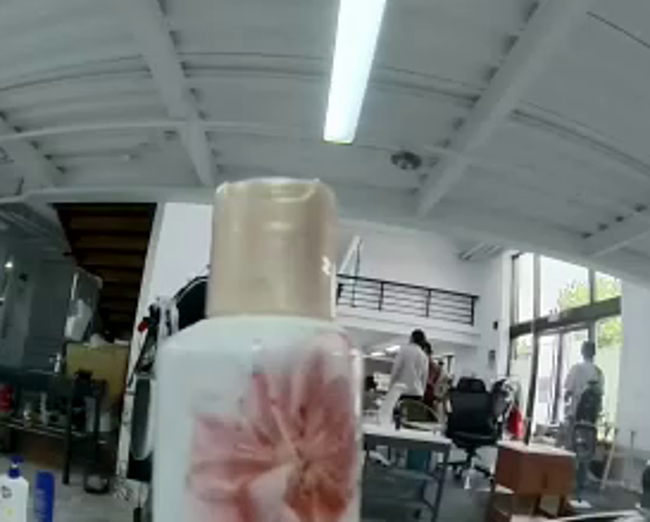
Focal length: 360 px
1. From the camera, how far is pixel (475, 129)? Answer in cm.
243.4 cm.
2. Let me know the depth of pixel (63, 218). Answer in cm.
372.7 cm.
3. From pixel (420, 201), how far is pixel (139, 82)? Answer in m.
2.483 m.
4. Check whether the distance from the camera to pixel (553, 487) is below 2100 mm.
No.
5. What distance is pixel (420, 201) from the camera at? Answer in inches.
135.2 in.
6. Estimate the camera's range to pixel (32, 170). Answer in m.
2.909 m.
